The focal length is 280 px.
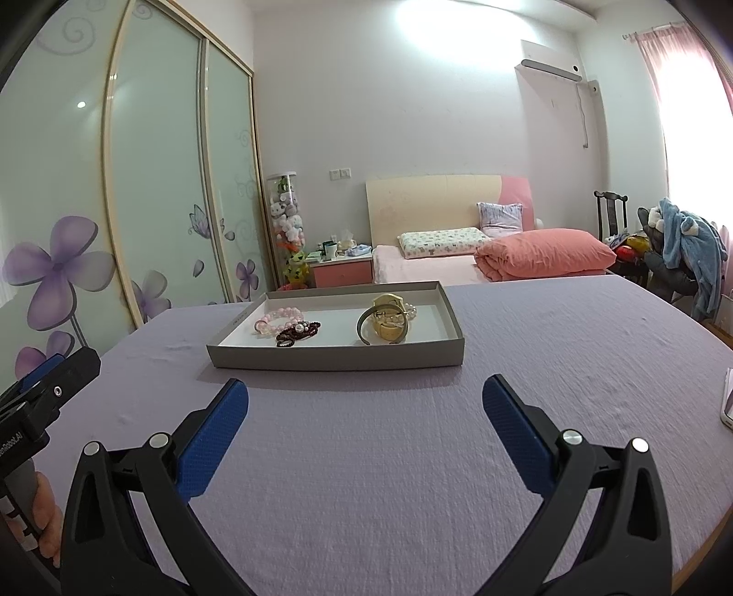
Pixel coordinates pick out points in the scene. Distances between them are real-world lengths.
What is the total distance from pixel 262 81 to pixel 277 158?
2.714 feet

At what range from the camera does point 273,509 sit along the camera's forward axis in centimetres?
15.7

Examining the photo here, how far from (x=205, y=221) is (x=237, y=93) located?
1226 mm

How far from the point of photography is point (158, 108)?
857mm

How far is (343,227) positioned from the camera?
93.46 inches

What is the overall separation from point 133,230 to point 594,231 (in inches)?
148.04

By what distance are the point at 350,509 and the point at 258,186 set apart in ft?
8.061

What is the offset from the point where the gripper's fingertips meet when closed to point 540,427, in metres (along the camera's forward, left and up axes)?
(-0.063, -0.051, -0.002)

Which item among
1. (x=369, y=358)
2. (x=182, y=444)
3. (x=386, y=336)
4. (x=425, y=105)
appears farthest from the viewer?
(x=425, y=105)

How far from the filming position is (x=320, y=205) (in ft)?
7.574

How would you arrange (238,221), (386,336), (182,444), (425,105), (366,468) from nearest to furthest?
1. (182,444)
2. (366,468)
3. (386,336)
4. (238,221)
5. (425,105)

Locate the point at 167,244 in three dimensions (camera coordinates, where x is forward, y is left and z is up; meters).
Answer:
(1.082, 0.937, 0.252)

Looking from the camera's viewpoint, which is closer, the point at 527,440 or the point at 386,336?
the point at 527,440

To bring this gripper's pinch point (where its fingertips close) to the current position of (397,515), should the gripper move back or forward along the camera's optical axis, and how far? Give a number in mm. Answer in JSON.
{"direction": "forward", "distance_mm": 22}

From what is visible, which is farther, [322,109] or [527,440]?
[322,109]

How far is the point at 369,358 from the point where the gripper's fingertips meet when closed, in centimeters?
18.5

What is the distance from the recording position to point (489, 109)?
6.441ft

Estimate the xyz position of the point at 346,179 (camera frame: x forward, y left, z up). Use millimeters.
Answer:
(2235, 168, 991)

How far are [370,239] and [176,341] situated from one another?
2.094 meters

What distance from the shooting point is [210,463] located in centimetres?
6.8

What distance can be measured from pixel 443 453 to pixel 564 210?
117.31 inches

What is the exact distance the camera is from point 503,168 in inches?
84.63

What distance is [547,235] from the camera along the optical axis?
48.57 inches

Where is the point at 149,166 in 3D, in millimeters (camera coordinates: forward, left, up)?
(892, 978, 592)

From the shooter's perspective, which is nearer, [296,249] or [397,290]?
[397,290]

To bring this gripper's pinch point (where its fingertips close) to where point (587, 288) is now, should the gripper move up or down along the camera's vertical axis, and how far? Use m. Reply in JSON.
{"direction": "up", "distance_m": 0.056}

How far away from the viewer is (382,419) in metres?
0.245
